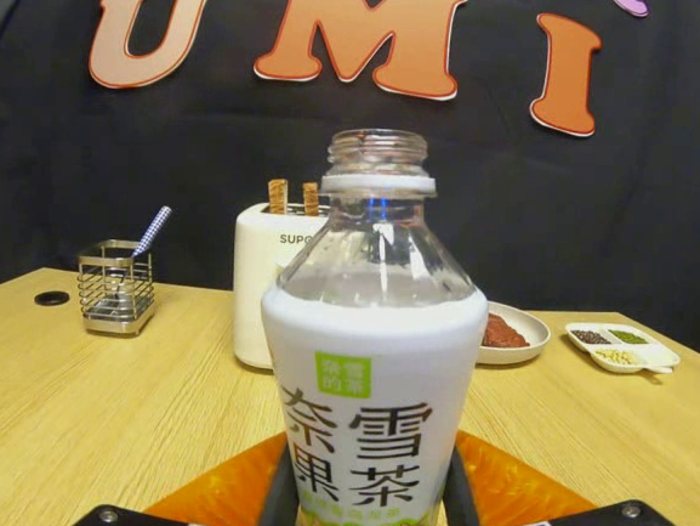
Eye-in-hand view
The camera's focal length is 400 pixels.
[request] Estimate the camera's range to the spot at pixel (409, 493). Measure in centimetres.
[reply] ~9.6 centimeters.
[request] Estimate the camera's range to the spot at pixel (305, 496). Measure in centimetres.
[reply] ~10.7 centimeters.
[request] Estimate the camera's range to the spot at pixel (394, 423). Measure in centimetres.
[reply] ~8.7 centimeters.
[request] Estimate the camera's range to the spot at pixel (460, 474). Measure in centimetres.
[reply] ~10.5 centimeters.
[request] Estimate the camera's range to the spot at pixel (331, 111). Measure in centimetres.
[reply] ~59.7 centimeters.
